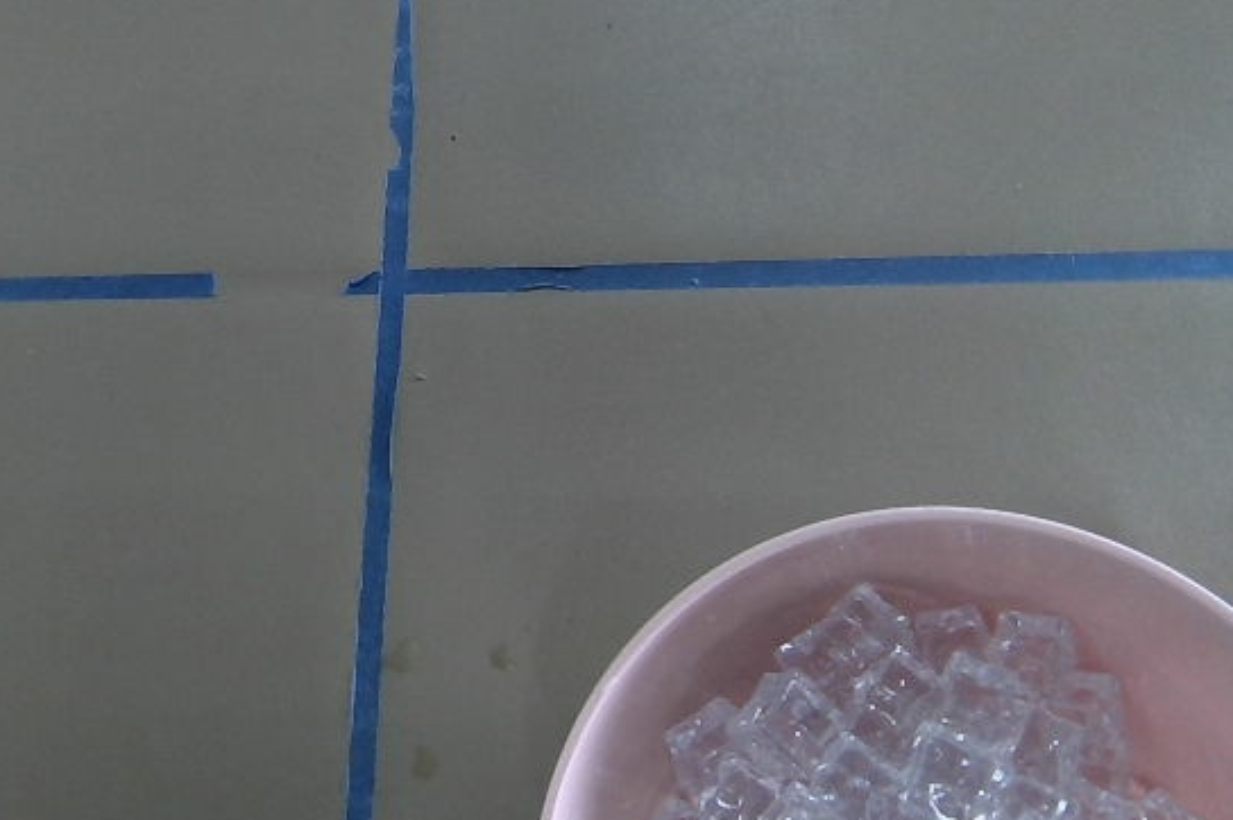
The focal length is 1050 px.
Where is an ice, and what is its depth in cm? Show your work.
Position in the image: (941, 628)
Edges: (915, 643), (987, 633)
Size in the image = √((987 − 915)² + (643 − 633)²) = 73 px
Actual size ≈ 2.1 cm
Depth = focal length × actual size / size in the image = 1050 × 2.1 / 73 = 30.2 cm
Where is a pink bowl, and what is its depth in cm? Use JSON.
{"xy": [1154, 628], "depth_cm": 26.9}
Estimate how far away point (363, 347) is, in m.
0.399
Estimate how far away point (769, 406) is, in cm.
37.1
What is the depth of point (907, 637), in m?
0.310
